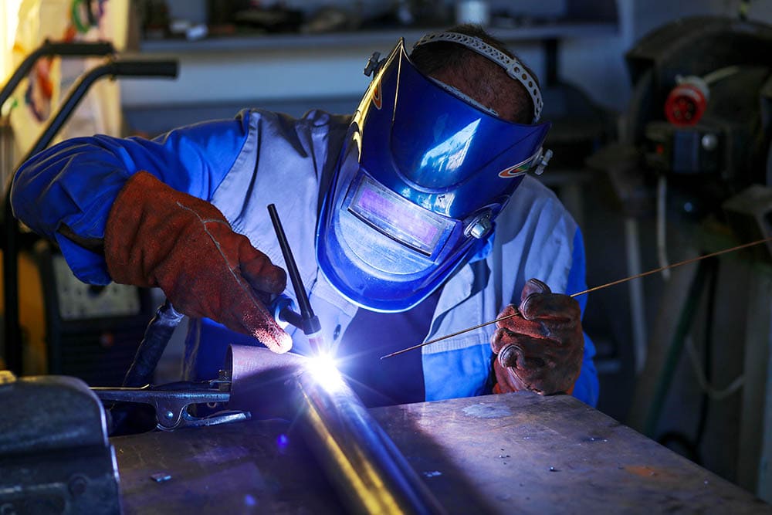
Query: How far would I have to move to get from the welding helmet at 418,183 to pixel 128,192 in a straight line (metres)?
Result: 0.33 meters.
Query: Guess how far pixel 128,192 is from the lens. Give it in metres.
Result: 1.57 meters.
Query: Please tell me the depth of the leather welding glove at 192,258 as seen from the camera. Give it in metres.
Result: 1.52 meters.
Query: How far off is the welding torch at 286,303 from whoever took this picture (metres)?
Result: 1.55 meters.
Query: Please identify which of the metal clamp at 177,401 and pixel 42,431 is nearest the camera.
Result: Pixel 42,431.
